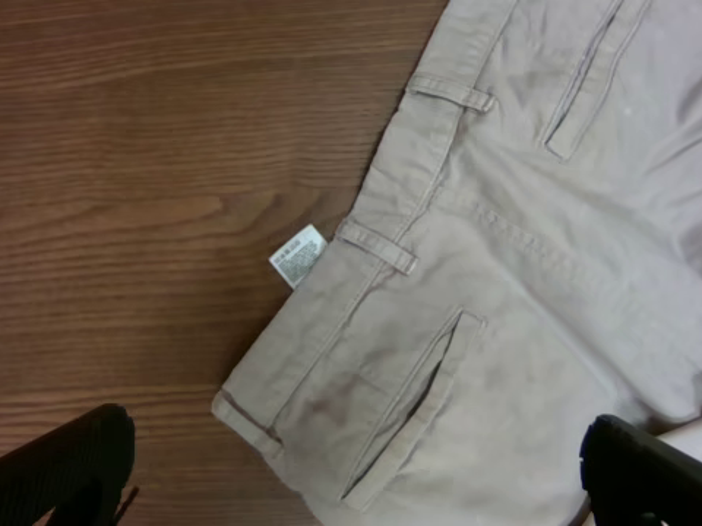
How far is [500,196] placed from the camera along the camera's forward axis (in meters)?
0.312

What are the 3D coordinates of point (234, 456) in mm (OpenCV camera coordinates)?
(-76, 128, 314)

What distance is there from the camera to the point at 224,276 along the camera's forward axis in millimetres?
316

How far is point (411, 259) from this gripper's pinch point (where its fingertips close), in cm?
22.4

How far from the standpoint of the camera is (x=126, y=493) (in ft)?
1.033

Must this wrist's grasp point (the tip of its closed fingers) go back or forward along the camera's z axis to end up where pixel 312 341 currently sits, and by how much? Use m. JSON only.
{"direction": "forward", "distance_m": 0.219}

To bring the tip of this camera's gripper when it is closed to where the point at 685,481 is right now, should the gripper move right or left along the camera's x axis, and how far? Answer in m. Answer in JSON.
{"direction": "right", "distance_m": 0.047}

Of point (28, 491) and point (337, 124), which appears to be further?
point (337, 124)

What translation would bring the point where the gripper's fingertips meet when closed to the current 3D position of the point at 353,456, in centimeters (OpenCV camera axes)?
(0.0, 9.3, 21.6)

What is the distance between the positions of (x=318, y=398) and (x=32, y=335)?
0.195 m

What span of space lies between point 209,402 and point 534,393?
0.703 feet

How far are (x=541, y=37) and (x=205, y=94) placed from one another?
228 millimetres

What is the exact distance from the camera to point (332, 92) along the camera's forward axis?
316 mm

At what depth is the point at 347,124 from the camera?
31.5 cm

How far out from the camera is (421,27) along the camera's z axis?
31.5 cm

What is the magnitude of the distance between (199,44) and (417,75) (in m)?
0.147

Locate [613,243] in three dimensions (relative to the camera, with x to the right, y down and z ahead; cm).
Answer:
(17.4, -1.3, 31.0)

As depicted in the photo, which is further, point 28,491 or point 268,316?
point 268,316

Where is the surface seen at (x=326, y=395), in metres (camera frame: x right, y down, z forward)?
(-0.016, 0.087, 0.313)

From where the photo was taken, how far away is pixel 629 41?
0.311 meters

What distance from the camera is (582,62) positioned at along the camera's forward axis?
312 mm

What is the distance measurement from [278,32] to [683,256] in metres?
0.308

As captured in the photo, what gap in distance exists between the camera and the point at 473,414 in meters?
0.310
